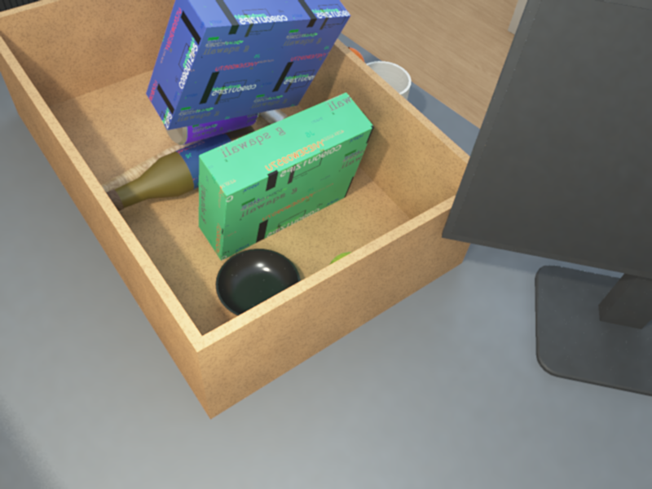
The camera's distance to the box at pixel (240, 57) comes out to 725 millimeters.
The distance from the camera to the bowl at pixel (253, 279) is 827 millimeters.
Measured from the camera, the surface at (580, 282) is 861 millimeters away.
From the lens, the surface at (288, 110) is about 1033 millimeters away.
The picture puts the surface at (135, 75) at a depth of 1054 millimeters.
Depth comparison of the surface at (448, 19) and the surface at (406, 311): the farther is the surface at (448, 19).
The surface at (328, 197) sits 887 millimeters from the camera.
